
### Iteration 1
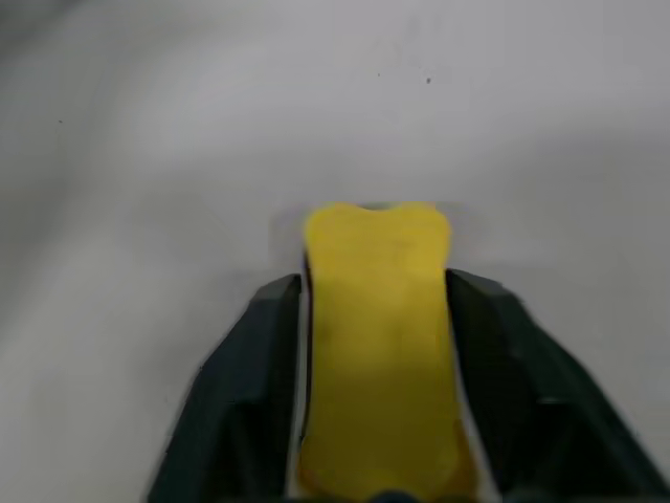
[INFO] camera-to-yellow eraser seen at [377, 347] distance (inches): 3

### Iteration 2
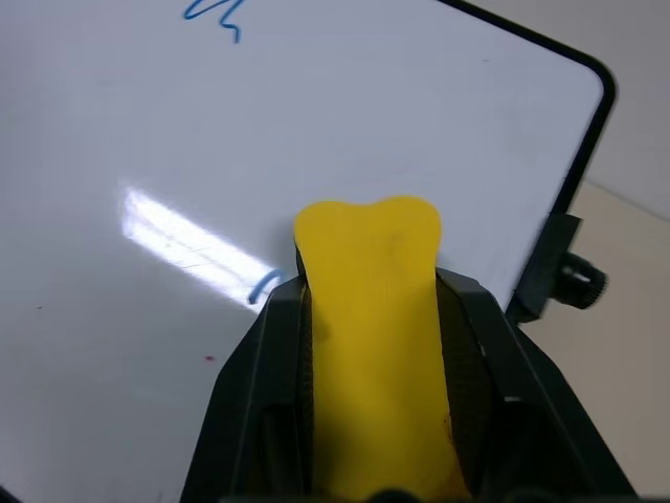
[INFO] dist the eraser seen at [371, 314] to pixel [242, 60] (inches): 4
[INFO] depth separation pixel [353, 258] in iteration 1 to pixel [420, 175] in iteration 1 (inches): 1
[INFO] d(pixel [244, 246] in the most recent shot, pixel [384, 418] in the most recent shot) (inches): 2
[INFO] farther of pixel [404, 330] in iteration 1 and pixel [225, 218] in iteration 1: pixel [225, 218] in iteration 1
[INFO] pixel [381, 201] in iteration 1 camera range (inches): 5
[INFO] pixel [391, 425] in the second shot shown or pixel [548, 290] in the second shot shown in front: pixel [391, 425] in the second shot shown
